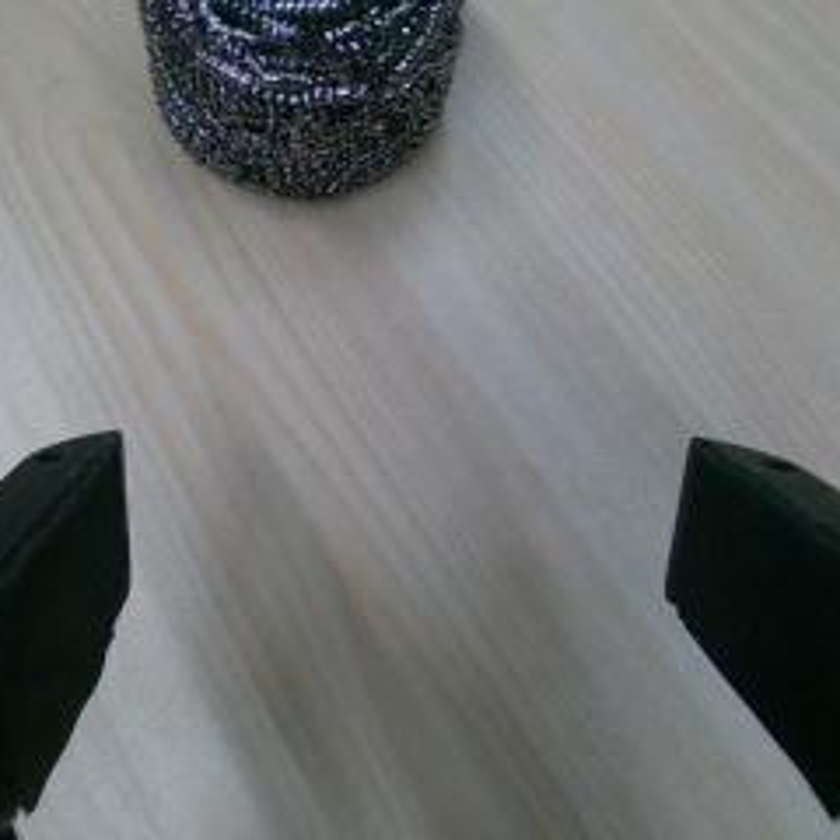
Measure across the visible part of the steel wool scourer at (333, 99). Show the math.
Physical size ≈ 5.1 cm
Opposite edges: (159, 99), (446, 99)
Size in the image = 446 - 159 = 287 px
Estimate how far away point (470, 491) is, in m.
0.14
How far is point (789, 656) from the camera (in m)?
0.07
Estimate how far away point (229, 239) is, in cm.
15.0
